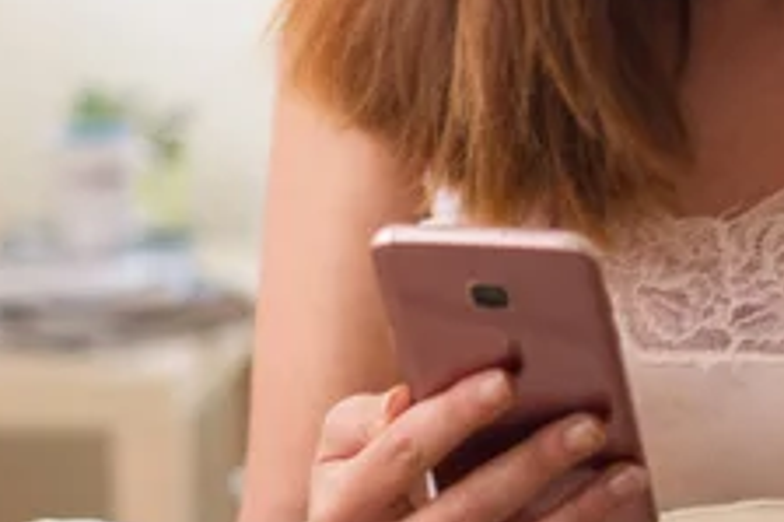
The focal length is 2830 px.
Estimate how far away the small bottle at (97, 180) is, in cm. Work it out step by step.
Edges: (99, 91), (96, 252)
True span ≈ 15.1 cm
Span in the image = √((99 - 96)² + (252 - 91)²) = 161 px
Distance = focal length × true span / span in the image = 2830 × 15.1 / 161 = 265.4 cm
